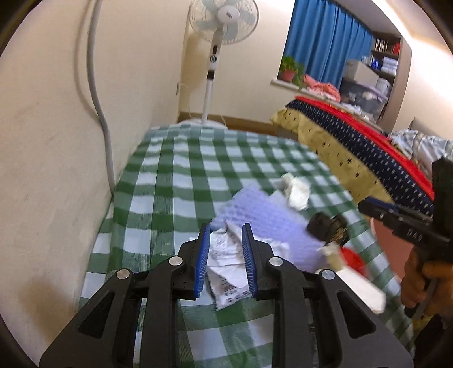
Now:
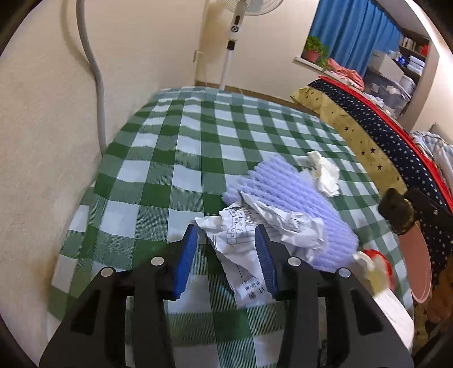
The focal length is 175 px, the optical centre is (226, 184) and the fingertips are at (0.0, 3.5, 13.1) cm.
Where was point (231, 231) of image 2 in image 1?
[215, 249]
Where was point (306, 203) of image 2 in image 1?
[278, 221]
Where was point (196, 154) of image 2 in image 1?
[189, 187]
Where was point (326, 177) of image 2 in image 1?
[296, 195]
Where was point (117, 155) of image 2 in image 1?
[126, 192]
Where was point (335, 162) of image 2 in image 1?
[308, 179]
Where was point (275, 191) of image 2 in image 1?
[251, 215]
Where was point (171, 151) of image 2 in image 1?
[169, 186]
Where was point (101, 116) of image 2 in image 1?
[110, 160]
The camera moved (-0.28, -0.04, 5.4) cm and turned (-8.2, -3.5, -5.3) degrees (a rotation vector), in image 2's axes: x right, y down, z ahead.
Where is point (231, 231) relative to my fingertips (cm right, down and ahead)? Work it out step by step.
Match in image 1: (215, 249)
Lens distortion: too large to triangulate
Depth ≈ 13.1 cm
Right of the camera = (x - centre x) · depth / focal length = (231 - 226) · 13.1 / 175 = 0.4 cm
Down from the camera = (y - centre y) · depth / focal length = (231 - 184) · 13.1 / 175 = 3.5 cm
From the fingertips = (right, down, depth) - fingertips = (0.4, 3.5, 13.1) - (0.0, 3.5, 13.1) = (0.4, 0.0, 0.0) cm
Between the fingers? yes
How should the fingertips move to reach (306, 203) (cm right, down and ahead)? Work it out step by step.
Match in image 1: (278, 221)
Lens distortion: too large to triangulate
Depth ≈ 16.2 cm
Right of the camera ≈ 8.0 cm
Down from the camera ≈ 1.8 cm
From the fingertips = (right, down, depth) - fingertips = (8.0, 1.8, 16.2) - (0.0, 3.5, 13.1) = (8.0, -1.7, 3.1) cm
Between the fingers? no
